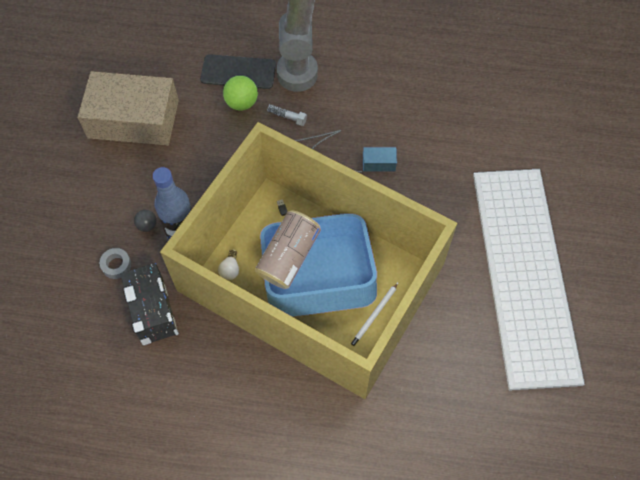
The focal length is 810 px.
Next: the phone seen at <238, 66> or the can seen at <288, 249>, which is closer to the camera?
Answer:
the can
Next: the spot at <184, 185> or the spot at <290, 456>, which is closer to the camera?
Answer:
the spot at <290, 456>
Let me know the depth of the bin seen at <329, 269>.
Answer:
approximately 148 centimetres
In this picture, how far from the camera is the ball seen at <145, 220>?
Answer:
approximately 152 centimetres
What's the range from the camera to the spot at <312, 309>?
Answer:
approximately 141 centimetres
Roughly how far is the bin seen at <329, 269> from the spot at <95, 83> in the actual scene?
Answer:
approximately 61 centimetres
What distance is the spot at <362, 240> from the camera at?
Answer:
approximately 152 centimetres
